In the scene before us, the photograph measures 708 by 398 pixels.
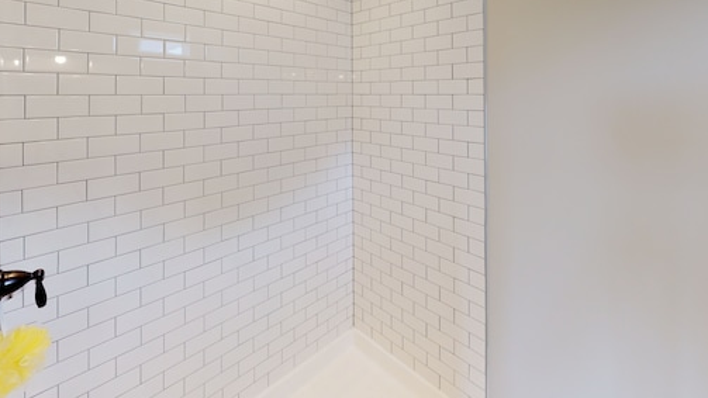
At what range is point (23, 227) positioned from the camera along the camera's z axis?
1.12 metres

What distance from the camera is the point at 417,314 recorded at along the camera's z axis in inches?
75.4

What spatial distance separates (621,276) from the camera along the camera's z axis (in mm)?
1208

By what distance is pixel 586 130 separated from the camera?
1.25 metres

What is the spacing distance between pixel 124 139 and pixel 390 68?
120cm

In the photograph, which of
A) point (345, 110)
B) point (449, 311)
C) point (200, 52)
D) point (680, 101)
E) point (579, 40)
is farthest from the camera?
point (345, 110)

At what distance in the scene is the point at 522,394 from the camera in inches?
59.5

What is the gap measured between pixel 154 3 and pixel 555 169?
146 centimetres

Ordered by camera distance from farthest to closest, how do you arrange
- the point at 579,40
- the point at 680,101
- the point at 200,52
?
the point at 200,52
the point at 579,40
the point at 680,101

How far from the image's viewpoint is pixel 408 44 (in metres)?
1.83

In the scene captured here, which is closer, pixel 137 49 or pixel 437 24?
pixel 137 49

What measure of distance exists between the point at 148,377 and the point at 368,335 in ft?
3.69

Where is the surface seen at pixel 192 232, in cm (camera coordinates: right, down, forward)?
(-61, 13, 152)

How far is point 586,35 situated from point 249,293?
1.58 metres

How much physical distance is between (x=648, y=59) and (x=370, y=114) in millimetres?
1218

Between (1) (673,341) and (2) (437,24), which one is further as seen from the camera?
(2) (437,24)

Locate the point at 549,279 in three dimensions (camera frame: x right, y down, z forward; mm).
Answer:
(694, 284, 1396)

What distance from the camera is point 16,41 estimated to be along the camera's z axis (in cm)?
108

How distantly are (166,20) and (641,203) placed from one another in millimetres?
1624

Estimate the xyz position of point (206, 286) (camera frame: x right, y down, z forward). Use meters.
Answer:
(-0.58, 0.34, 1.58)

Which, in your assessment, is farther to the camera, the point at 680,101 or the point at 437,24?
the point at 437,24

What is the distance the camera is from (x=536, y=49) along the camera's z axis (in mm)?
1356

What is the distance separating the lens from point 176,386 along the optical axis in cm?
150
